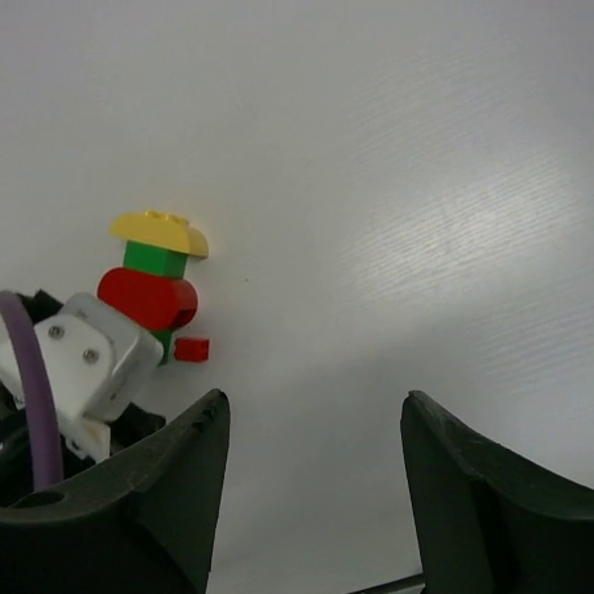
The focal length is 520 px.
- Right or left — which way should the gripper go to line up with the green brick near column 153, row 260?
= left
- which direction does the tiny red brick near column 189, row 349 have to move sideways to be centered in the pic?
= right
